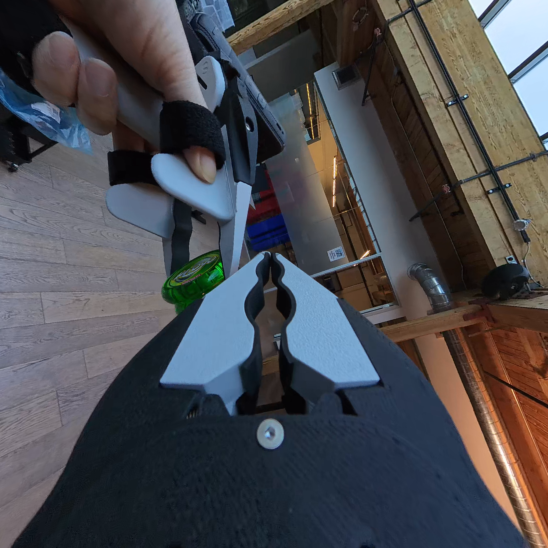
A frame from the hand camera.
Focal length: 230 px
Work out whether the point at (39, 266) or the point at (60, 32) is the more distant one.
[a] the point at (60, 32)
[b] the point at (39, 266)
b
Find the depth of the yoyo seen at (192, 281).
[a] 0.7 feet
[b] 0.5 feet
b
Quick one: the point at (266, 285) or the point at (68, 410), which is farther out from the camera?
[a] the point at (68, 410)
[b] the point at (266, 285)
b
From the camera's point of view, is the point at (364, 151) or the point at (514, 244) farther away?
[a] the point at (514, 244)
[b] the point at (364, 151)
b
